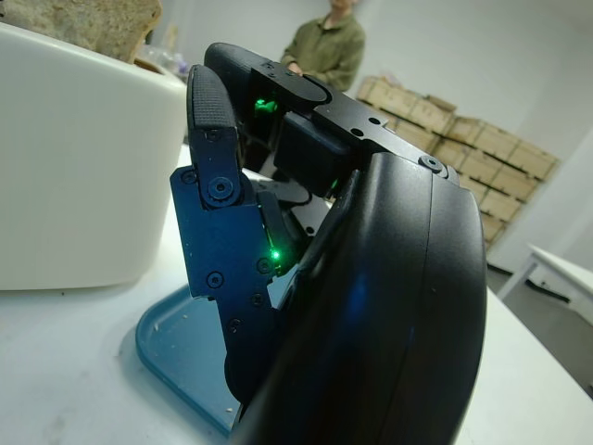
<question>Please compute the straight-line distance between the surface at (46,311) and the surface at (57,261). Use mm. Roughly is fine. Return JSON.</question>
<answer>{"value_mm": 36}</answer>
<question>Using depth, how far is the surface at (56,134) from the surface at (201,330)? Use mm. Roughly is fine. Return JSON.</question>
<answer>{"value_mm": 167}</answer>
<question>Work out how far the surface at (57,192) is from the camera's viewpoint. Use mm. Roughly is fine. Return JSON.</question>
<answer>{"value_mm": 174}</answer>
